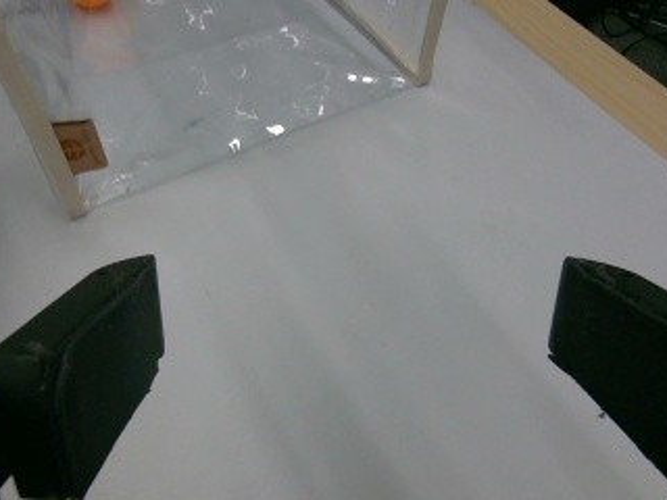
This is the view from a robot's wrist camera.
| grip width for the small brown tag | 18 millimeters |
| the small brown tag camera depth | 219 millimeters |
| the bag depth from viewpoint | 310 millimeters |
